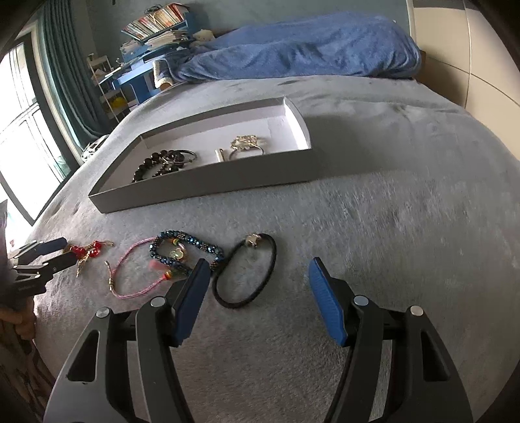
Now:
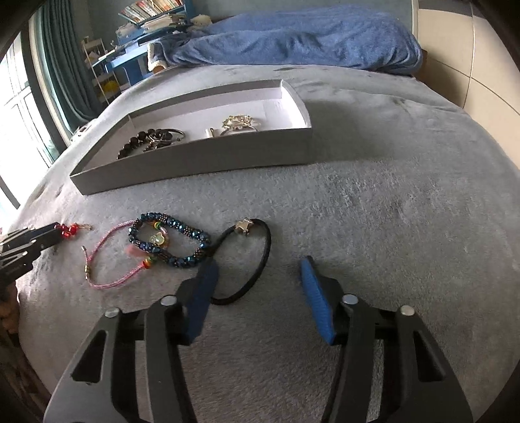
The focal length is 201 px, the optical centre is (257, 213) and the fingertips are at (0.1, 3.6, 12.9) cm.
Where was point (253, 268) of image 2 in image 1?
[261, 276]
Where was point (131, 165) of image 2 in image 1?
[148, 186]
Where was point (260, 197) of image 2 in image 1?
[267, 214]
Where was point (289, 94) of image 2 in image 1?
[292, 112]
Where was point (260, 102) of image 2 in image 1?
[265, 120]
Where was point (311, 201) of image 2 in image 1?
[312, 216]
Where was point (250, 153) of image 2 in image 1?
[257, 173]
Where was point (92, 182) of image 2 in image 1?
[111, 201]
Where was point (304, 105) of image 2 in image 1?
[305, 125]
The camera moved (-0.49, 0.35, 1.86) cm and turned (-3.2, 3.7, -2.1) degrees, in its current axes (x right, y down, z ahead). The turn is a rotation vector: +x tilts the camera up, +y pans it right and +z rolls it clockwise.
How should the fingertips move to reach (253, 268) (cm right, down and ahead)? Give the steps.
In image 1: (261, 276)
Lens distortion: small
Corrected for the turn = (261, 276) rotated by (3.2, -3.7, 2.1) degrees = (246, 264)
Disparity in x = 246 − 253 = -7 px, too small to triangulate
Estimated depth ≈ 11.8 cm
Right of the camera = (x − centre x) × depth ÷ focal length = (253 − 257) × 11.8 ÷ 201 = -0.2 cm
Down from the camera = (y − centre y) × depth ÷ focal length = (268 − 213) × 11.8 ÷ 201 = 3.2 cm
From the fingertips = (right, down, depth) − fingertips = (-0.2, 3.2, 11.8) − (0.1, 3.6, 12.9) = (-0.3, -0.4, -1.1) cm
Would closing now pinch that exact spot? yes
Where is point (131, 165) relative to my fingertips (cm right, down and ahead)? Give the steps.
In image 1: (148, 186)
Lens distortion: too large to triangulate
Estimated depth ≈ 16.5 cm
Right of the camera ≈ -12.4 cm
Down from the camera ≈ -4.8 cm
From the fingertips = (right, down, depth) − fingertips = (-12.4, -4.8, 16.5) − (0.1, 3.6, 12.9) = (-12.5, -8.4, 3.6) cm
Would closing now pinch that exact spot? no
